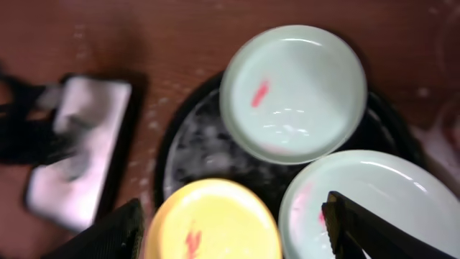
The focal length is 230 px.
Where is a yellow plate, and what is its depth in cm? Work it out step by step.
Position in the image: (214, 224)
Opposite edges: (154, 219), (273, 219)
Size in pixels = 273 - 154 = 119 px
Physical size: about 16.9 cm
Distance from the camera = focal length * physical size / size in pixels = 230 * 16.9 / 119 = 32.7 cm
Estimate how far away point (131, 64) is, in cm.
45.8
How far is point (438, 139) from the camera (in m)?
0.277
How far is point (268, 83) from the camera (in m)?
0.338
